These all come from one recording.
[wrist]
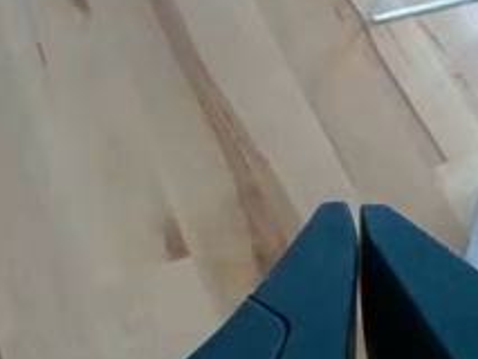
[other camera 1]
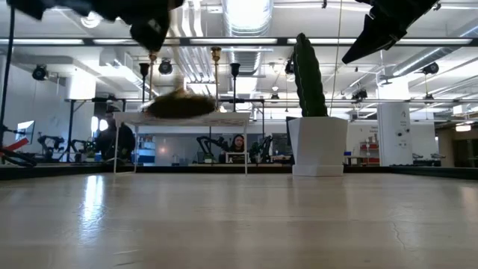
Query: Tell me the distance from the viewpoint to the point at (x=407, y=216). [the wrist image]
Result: Depth: 35.8 cm.
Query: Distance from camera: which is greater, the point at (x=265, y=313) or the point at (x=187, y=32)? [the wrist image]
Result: That would be the point at (x=187, y=32).
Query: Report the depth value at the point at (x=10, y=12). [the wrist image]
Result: Approximately 37.8 cm.
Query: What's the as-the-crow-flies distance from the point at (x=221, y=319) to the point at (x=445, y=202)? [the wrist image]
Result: Estimated: 13.0 cm.
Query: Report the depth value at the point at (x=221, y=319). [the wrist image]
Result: Roughly 32.1 cm from the viewpoint.
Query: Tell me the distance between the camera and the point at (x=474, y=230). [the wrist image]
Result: Roughly 35.8 cm.
